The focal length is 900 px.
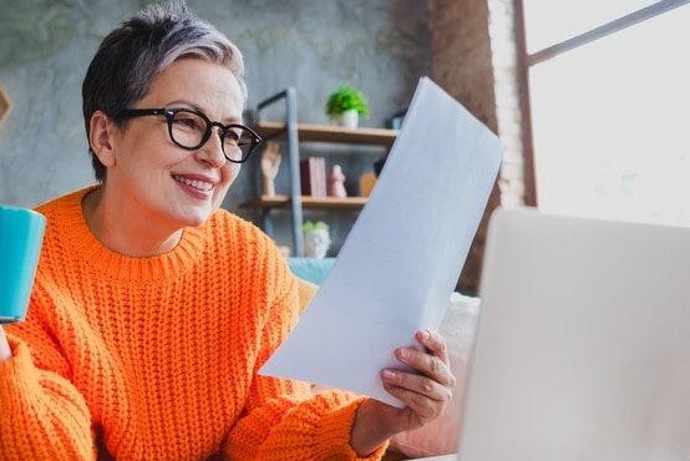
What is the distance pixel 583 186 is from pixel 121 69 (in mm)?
3948

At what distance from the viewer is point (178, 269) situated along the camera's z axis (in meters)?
1.34

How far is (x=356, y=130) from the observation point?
16.6ft

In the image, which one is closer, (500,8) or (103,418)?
(103,418)

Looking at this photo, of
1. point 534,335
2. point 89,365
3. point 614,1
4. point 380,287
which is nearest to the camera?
point 534,335

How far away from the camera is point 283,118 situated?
5.09 m

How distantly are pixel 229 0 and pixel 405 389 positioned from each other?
4.42 metres

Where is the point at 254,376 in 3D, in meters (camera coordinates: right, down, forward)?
(-0.13, 0.22, 1.33)

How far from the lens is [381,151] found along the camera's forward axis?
5.46 meters

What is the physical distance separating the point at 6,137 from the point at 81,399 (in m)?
3.63

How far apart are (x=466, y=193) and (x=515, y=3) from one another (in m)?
4.81

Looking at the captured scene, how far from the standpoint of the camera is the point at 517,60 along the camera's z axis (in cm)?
534

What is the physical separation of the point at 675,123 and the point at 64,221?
3701mm

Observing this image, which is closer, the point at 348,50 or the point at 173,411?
the point at 173,411

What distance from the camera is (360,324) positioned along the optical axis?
0.87 meters

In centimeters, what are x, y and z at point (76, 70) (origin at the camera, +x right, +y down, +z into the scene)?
(-137, -81, 463)

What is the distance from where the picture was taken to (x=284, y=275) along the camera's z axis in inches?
57.0

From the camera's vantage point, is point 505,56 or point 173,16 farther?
point 505,56

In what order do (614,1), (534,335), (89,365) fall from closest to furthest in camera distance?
(534,335) → (89,365) → (614,1)

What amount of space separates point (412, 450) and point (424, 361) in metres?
0.85

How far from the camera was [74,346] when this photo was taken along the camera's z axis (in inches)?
46.5

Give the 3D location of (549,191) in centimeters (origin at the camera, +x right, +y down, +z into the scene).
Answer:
(116, -22, 516)

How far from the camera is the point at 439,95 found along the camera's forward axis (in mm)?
742
